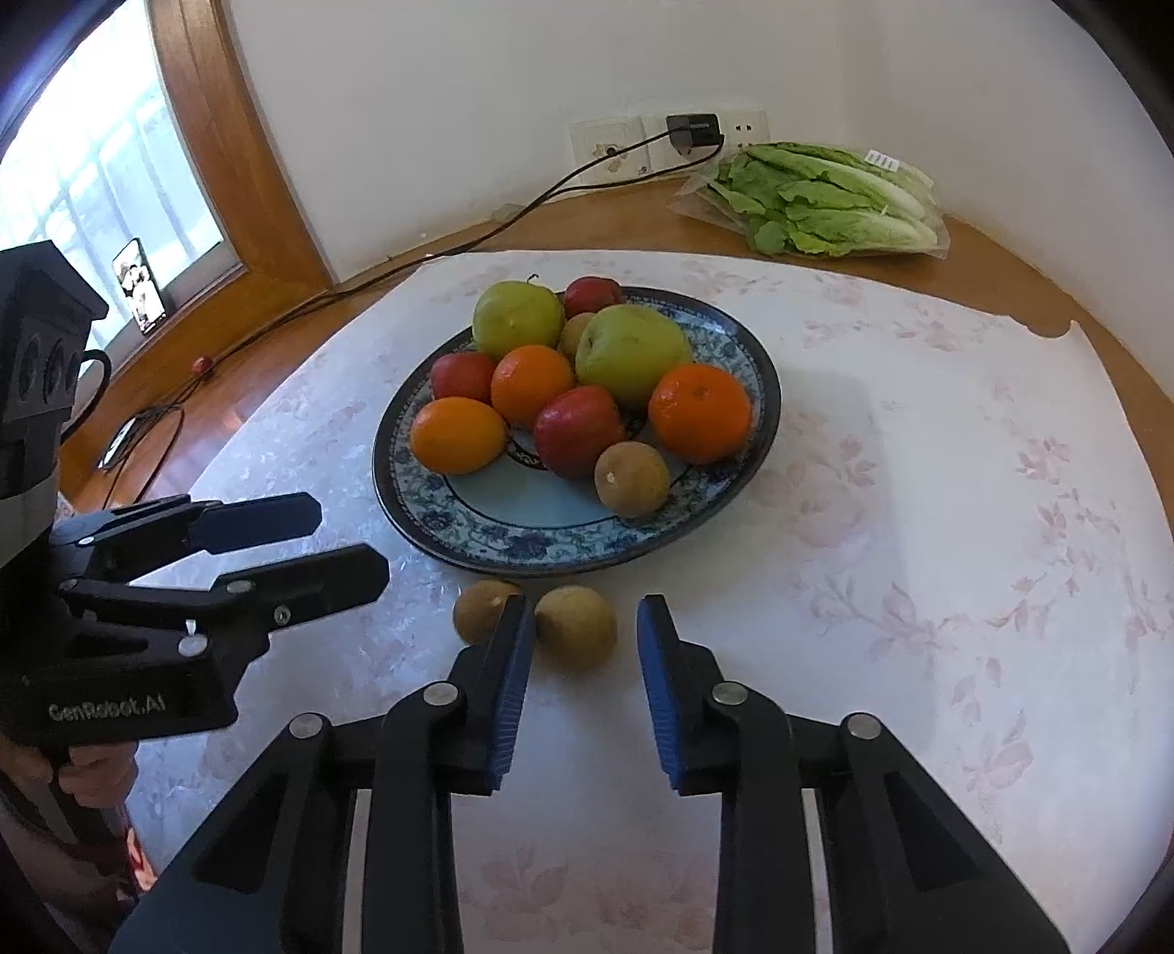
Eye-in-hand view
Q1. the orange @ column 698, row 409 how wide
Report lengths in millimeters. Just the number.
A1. 34

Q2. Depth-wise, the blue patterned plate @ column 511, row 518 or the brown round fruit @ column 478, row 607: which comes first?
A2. brown round fruit

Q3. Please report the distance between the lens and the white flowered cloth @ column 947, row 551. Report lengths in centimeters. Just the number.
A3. 12.5

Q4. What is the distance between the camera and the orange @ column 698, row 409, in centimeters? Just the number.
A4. 14.2

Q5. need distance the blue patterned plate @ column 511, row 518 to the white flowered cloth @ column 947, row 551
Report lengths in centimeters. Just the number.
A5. 16.4

